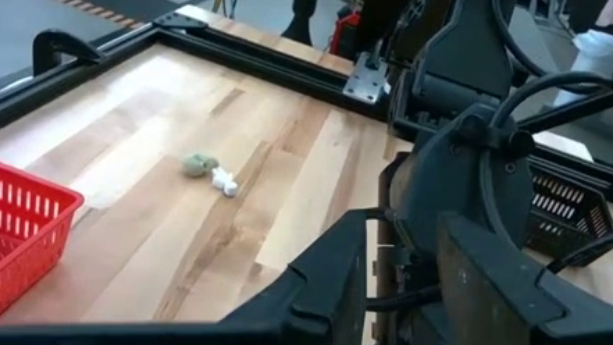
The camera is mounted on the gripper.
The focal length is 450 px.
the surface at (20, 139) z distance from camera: 17.7 inches
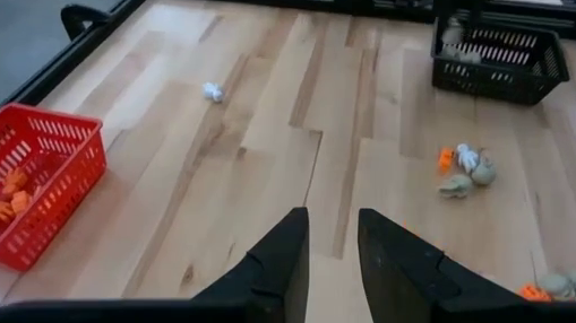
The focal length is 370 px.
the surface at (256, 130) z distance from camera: 16.9 inches
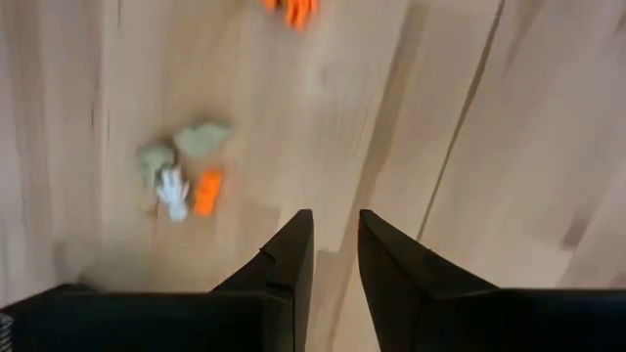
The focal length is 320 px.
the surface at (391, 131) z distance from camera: 7.3 inches
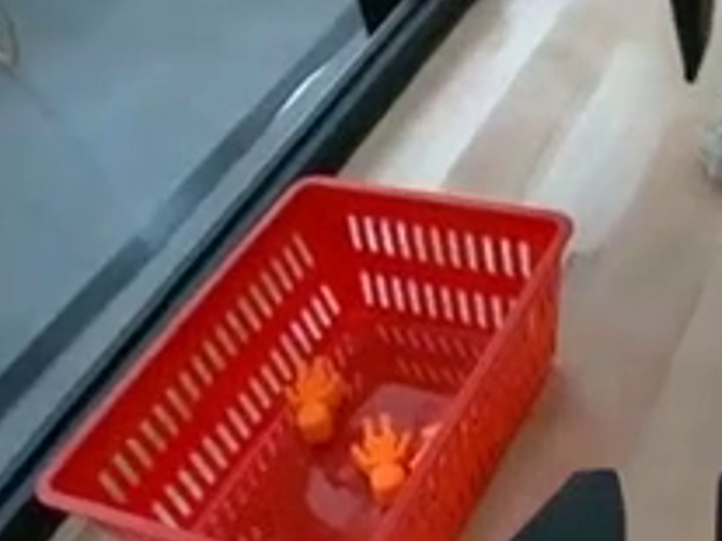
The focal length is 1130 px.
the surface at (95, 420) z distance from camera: 14.2 inches
